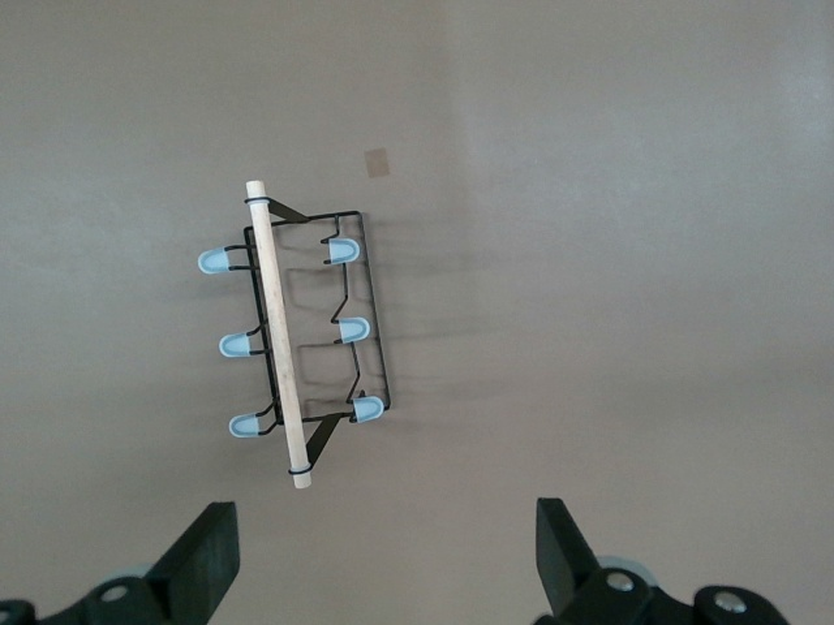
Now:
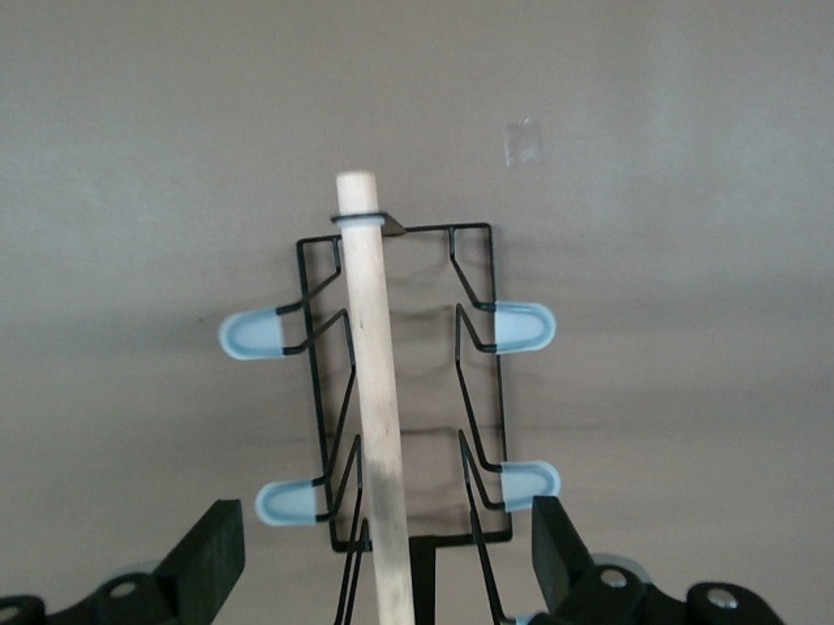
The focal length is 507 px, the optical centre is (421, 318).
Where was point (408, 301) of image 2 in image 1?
[315, 262]
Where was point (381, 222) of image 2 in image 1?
[267, 202]
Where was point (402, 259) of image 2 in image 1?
[309, 236]
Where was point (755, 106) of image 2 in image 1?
[512, 133]
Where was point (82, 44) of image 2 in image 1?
[109, 117]
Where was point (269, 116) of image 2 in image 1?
[223, 154]
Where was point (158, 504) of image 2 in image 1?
[163, 404]
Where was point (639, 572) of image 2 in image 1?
[475, 429]
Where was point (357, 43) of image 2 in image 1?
[274, 109]
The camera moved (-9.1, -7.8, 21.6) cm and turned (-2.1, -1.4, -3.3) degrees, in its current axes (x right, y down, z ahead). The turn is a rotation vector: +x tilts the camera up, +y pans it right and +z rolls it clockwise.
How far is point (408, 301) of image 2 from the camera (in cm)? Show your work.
In image 1: (315, 262)
Lens distortion: small
With the camera's turn undone = (315, 262) rotated by (2.1, 1.4, 3.3) degrees = (331, 238)
Disparity in x = 331 - 408 = -77 px
Pixels from centre = 331 - 421 = -90 px
Depth = (focal length · move right - pixels from centre · move ahead) / disparity = (507 · (-9.1) - (-90) · 21.6) / (-77) = (-4613.7 - (-1944)) / (-77) = -2669.7 / (-77) = 34.7 cm
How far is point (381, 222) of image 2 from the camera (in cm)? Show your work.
In image 1: (267, 202)
Lens distortion: small
With the camera's turn undone = (267, 202) rotated by (2.1, 1.4, 3.3) degrees = (287, 175)
Disparity in x = 287 - 381 = -94 px
Pixels from centre = 287 - 421 = -134 px
Depth = (focal length · move right - pixels from centre · move ahead) / disparity = (507 · (-9.1) - (-134) · 21.6) / (-94) = (-4613.7 - (-2894.4)) / (-94) = -1719.3 / (-94) = 18.3 cm
